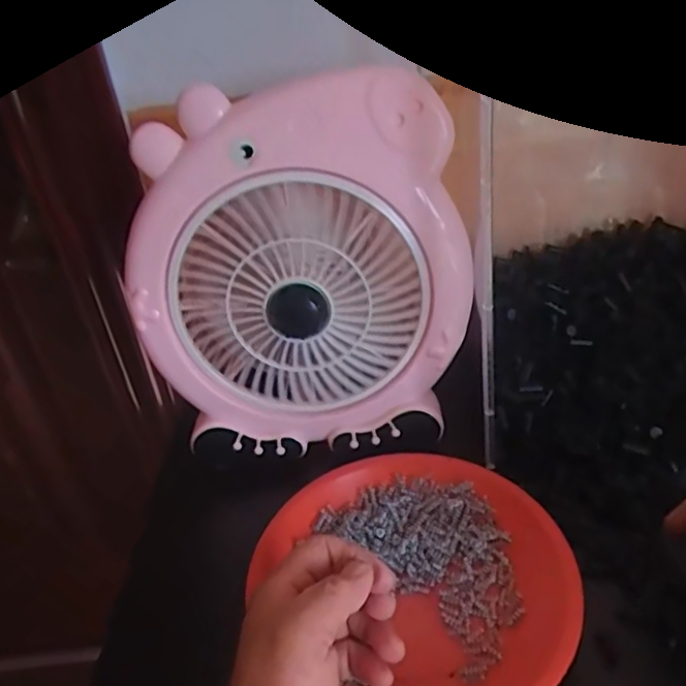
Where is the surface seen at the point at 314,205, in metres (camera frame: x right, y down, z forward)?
(-0.018, -0.090, 0.402)

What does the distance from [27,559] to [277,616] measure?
114.1 cm

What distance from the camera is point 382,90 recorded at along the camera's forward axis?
381mm

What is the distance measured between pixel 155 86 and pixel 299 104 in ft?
0.498

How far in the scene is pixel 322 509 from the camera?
0.438m

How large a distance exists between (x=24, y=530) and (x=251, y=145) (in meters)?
1.100

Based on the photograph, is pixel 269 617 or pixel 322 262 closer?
pixel 269 617

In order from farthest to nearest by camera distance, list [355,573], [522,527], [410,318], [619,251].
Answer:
[619,251]
[410,318]
[522,527]
[355,573]

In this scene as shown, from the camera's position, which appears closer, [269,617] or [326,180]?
[269,617]

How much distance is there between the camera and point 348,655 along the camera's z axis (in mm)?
321

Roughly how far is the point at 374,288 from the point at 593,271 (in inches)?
7.86

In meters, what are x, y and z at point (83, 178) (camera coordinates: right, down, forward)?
(-0.216, -0.137, 0.514)

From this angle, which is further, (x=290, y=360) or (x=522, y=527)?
(x=290, y=360)

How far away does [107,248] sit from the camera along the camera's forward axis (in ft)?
1.809

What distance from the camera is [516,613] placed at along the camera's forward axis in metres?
0.373

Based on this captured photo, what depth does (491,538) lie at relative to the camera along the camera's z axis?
0.412 metres

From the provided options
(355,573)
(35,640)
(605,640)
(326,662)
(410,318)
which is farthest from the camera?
(35,640)

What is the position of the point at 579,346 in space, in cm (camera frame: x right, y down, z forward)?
(18.2, 0.3, 47.8)

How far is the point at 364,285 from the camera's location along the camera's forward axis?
0.429 meters

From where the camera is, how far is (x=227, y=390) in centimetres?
48.9

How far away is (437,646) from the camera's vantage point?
361 mm

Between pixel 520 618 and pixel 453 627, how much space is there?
4.0 cm

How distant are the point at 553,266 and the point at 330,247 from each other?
0.212m
